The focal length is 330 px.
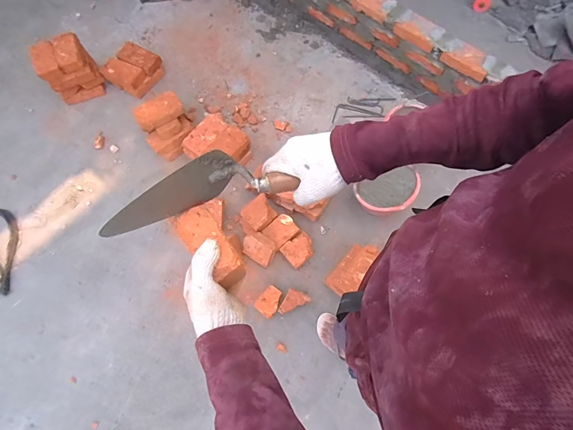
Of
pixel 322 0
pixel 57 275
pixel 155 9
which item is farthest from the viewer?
pixel 155 9

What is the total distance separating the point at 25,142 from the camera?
5.236 feet

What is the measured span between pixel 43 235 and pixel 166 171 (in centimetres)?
58.1

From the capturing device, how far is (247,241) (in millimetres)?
1310

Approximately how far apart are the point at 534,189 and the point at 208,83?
1.695 metres

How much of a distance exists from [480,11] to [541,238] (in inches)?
83.75

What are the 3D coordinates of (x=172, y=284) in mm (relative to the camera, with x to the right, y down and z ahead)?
(-470, 285, 1366)

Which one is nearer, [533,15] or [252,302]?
[252,302]

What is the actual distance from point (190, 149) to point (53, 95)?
0.912 meters

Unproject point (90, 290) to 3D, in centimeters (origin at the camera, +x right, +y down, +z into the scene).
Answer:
(-79.7, 30.9, 135.1)

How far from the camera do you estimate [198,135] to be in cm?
139.9

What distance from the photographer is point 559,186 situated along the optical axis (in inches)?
7.92

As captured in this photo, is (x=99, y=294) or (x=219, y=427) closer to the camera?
(x=219, y=427)

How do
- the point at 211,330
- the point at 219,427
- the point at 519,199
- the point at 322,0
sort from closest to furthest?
the point at 519,199 < the point at 219,427 < the point at 211,330 < the point at 322,0

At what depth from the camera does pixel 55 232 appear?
1.439 metres

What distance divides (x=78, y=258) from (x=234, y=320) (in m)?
1.290

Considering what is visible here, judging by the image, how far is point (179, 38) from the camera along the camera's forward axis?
1.824m

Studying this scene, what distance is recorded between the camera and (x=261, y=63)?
1720mm

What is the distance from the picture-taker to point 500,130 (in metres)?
0.330

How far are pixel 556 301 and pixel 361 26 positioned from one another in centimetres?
169.8

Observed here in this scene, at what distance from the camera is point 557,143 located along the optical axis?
25.2cm

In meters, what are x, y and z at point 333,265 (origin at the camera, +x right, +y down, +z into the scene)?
(0.190, 0.207, 1.355)
